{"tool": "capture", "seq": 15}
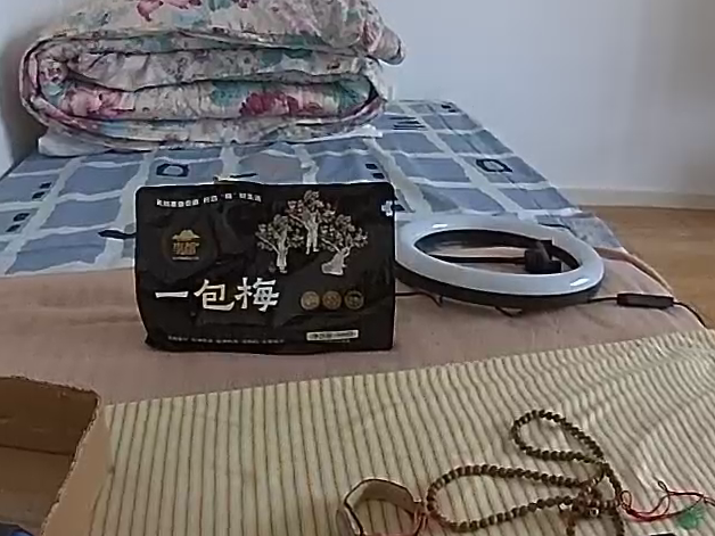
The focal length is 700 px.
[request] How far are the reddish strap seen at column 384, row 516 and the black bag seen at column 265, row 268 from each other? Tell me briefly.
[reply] That's roughly 0.264 m.
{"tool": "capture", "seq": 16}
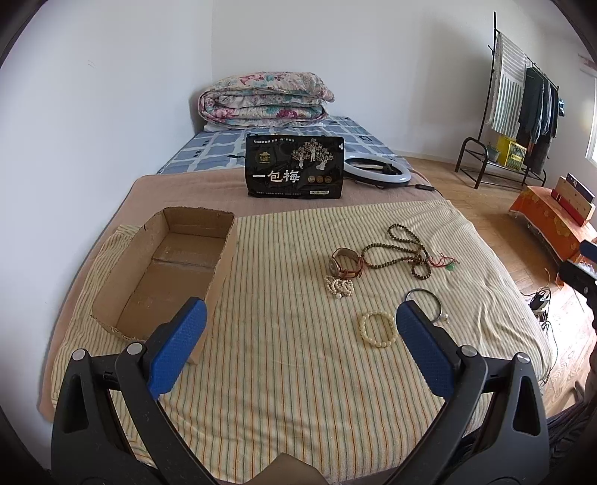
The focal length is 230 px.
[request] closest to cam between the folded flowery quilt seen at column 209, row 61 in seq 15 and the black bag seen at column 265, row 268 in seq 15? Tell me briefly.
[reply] Closer: the black bag
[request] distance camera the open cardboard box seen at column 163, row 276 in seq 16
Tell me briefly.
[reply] Its depth is about 0.342 m.
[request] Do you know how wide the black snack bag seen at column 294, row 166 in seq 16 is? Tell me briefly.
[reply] I'd put it at 0.151 m.
